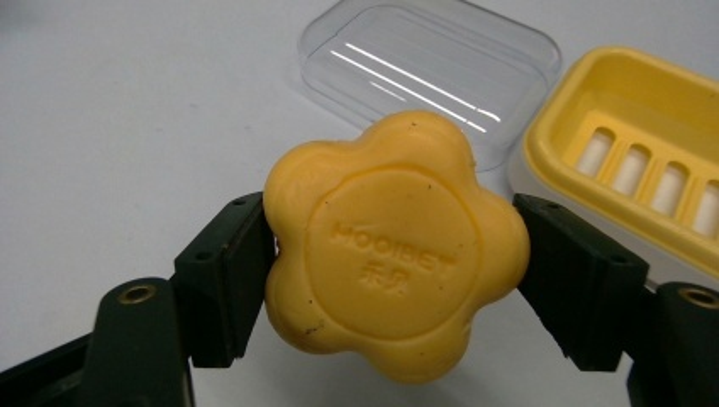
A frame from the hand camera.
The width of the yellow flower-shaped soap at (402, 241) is 53 mm.
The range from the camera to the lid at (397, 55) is 224 mm.
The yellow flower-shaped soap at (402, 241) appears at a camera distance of 73 mm.
